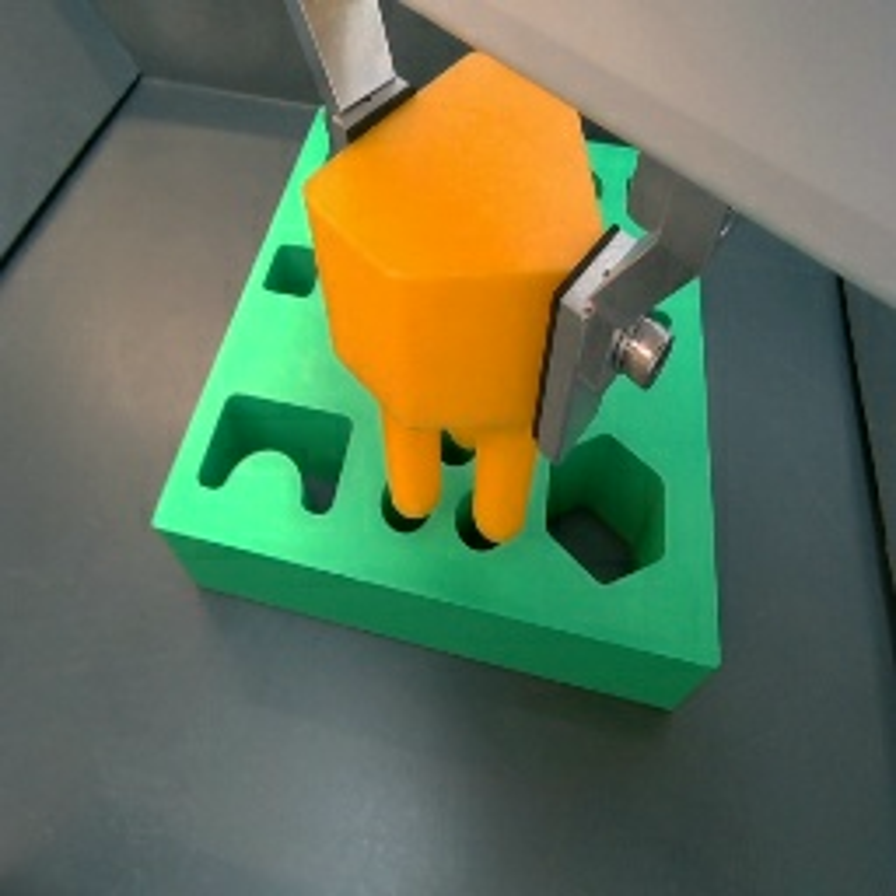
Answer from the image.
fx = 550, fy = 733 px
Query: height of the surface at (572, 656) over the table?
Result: 1.2 in
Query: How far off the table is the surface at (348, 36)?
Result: 7.0 in
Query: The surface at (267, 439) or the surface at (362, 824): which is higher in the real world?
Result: The surface at (267, 439)
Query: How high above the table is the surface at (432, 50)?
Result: 1.3 in
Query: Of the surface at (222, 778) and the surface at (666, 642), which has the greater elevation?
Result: The surface at (666, 642)
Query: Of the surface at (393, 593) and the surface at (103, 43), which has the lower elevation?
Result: The surface at (103, 43)
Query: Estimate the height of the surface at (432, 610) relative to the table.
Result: 1.5 in
